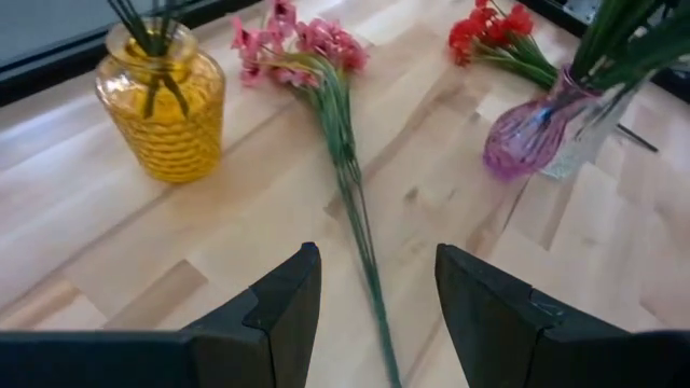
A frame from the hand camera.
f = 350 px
**If every pixel's x is replaced by the image width minus x, which side of the yellow vase near (x=162, y=93) does the purple vase near (x=528, y=129) land on, left or right?**
left

**If this photo were rotated 90 degrees counterclockwise, would the yellow vase near (x=162, y=93) be above or below the purple vase near (x=528, y=129)?**
below

**Suppose a depth-based mist overlay is applied to the picture. Which of the yellow vase near (x=162, y=93) or the purple vase near (x=528, y=129) would be hidden less by the mist?**
the yellow vase

**Leaving out the nearer of the yellow vase near (x=162, y=93) and the purple vase near (x=528, y=129) to the camera, is the yellow vase near (x=162, y=93) the one left?**
no

